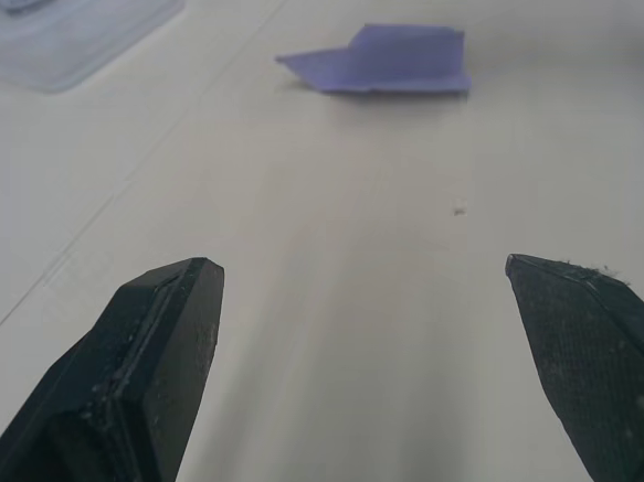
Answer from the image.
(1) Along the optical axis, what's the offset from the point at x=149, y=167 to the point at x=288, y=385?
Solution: -12 centimeters.
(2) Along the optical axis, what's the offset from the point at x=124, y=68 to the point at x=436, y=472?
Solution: -28 centimeters.
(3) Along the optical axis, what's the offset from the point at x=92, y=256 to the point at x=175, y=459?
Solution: -21 centimeters.
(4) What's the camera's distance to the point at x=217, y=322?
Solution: 10 centimeters.
